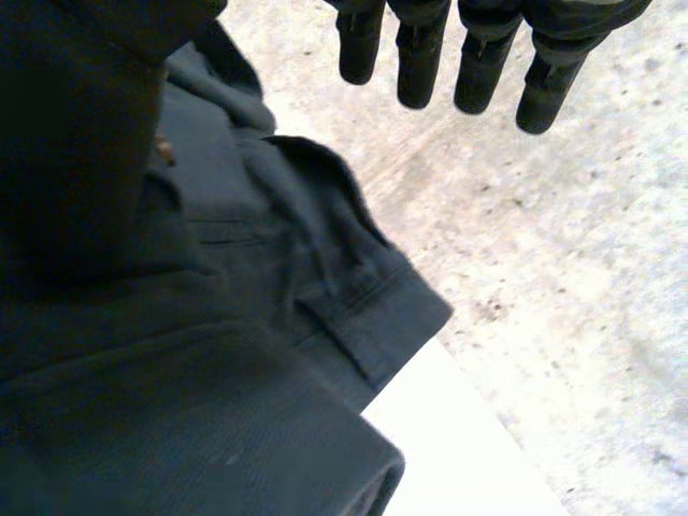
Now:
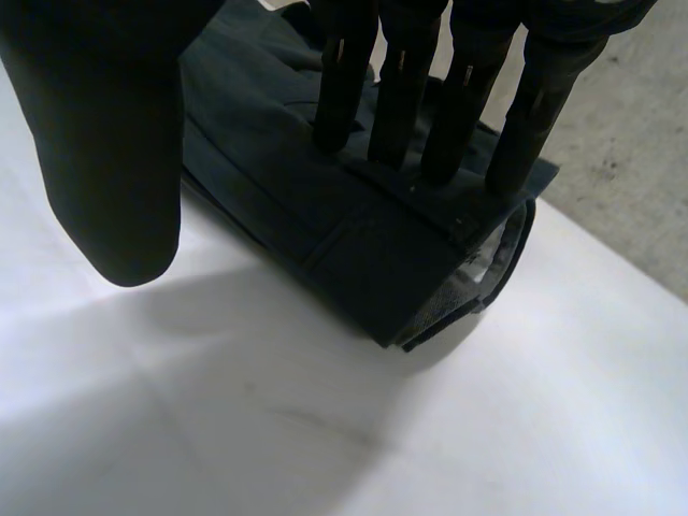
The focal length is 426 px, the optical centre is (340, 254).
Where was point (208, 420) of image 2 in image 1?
out of view
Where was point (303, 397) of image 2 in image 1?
out of view
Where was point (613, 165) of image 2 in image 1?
[497, 306]
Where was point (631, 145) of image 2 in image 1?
[517, 292]
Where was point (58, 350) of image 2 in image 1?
out of view
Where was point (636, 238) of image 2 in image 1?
[504, 389]
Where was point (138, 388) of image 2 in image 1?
out of view
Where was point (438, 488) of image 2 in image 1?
out of view
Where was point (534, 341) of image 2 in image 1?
out of view
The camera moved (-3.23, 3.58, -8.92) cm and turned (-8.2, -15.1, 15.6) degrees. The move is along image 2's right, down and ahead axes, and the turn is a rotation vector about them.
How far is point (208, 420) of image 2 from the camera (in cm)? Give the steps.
Match in image 1: out of view, so can't triangulate
Estimated depth ≈ 18.3 cm
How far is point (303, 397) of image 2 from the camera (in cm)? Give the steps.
Match in image 1: out of view, so can't triangulate
Estimated depth ≈ 20.7 cm
